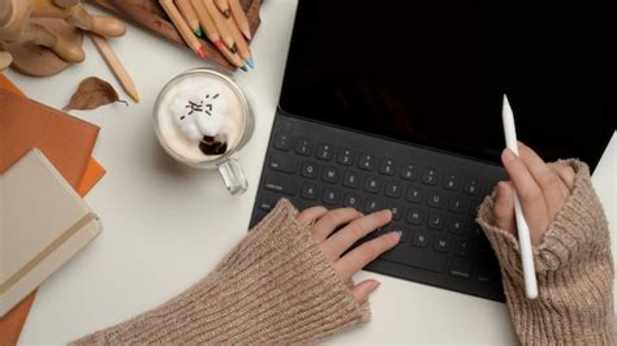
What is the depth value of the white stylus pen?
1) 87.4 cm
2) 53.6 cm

1

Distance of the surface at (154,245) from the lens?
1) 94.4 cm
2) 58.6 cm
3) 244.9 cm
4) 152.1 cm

1

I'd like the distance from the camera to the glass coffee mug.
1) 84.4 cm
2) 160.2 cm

1

